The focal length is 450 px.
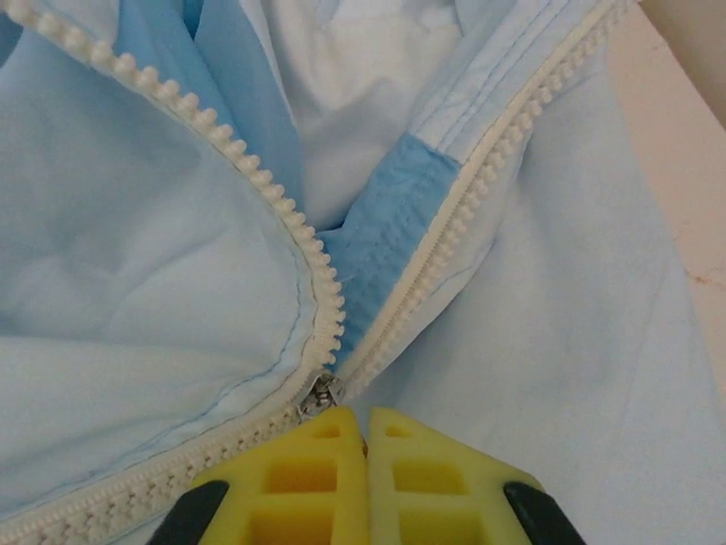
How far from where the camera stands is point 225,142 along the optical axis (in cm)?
10.2

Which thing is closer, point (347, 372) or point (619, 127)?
point (347, 372)

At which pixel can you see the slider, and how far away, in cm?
[321,396], 12.1 cm

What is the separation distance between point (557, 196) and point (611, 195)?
26 millimetres

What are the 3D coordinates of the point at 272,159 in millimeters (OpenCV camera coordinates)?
(-29, -38, 148)

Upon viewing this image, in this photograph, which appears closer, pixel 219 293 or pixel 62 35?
pixel 62 35

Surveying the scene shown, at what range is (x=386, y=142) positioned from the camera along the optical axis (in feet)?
0.544

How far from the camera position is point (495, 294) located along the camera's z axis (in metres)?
0.173

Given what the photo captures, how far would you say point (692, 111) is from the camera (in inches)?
8.15

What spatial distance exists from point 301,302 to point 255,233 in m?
0.025

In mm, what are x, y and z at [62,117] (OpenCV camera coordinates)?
(-96, -50, 142)

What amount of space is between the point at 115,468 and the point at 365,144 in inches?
5.09

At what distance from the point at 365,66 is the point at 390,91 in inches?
0.56

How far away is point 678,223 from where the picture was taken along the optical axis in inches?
7.83

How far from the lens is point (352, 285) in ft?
0.445

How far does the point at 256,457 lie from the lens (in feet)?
0.233

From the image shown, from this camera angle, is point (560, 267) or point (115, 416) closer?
point (115, 416)

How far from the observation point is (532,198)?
7.19 inches
